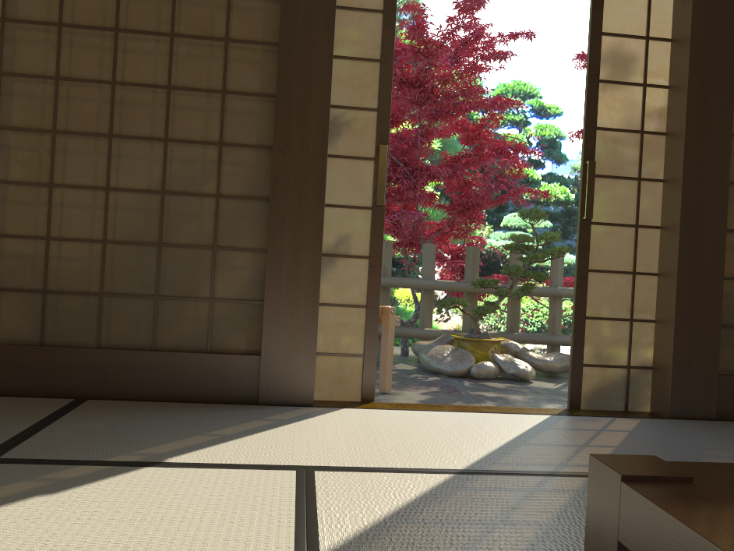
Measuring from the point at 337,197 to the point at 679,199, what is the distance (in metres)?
1.73

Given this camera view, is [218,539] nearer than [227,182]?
Yes

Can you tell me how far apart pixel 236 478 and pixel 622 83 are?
2817mm

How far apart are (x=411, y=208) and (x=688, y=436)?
4.75 metres

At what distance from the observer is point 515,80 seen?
32.3 feet

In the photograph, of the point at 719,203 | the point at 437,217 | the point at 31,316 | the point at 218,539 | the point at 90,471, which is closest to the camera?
the point at 218,539

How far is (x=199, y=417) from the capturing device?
2927mm

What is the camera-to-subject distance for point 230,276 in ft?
11.0

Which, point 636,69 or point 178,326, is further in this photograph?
point 636,69

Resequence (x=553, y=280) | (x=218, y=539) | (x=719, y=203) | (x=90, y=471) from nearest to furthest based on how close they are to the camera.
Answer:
(x=218, y=539) → (x=90, y=471) → (x=719, y=203) → (x=553, y=280)

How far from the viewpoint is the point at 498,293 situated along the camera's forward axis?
216 inches

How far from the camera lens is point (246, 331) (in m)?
3.35

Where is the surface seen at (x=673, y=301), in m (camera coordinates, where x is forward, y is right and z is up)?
(3.48, 1.55, -0.13)

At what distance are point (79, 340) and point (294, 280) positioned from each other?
1.05 meters

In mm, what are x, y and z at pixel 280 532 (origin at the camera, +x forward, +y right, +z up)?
(1731, -216, -640)

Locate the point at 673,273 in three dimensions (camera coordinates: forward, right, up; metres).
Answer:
(3.49, 1.56, 0.01)

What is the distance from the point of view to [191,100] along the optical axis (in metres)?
3.31

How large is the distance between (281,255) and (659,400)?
2.08 m

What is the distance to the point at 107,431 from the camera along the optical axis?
2621 millimetres

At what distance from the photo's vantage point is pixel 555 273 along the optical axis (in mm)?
6273

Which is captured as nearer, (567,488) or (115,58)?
(567,488)

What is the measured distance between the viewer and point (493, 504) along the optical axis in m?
2.02

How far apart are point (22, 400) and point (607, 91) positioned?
3.22m
